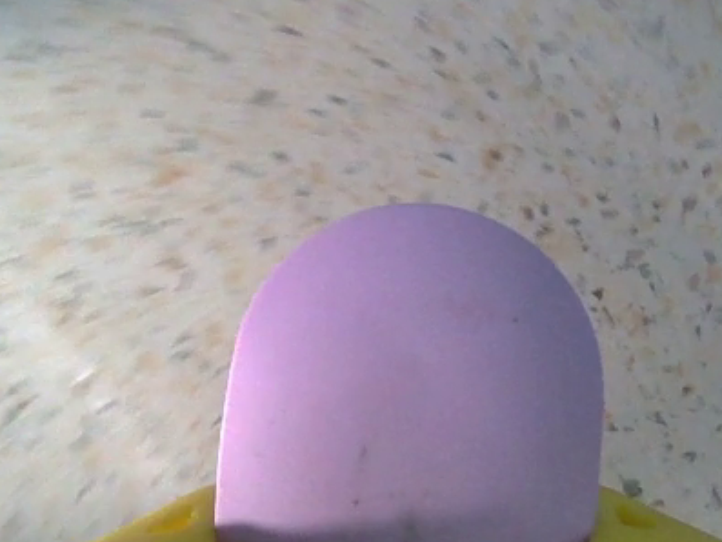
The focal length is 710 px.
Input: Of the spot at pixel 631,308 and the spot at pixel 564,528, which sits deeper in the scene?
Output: spot at pixel 631,308
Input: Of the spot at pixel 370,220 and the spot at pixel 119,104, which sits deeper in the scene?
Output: spot at pixel 119,104
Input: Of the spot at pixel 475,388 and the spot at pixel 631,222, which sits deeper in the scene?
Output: spot at pixel 631,222
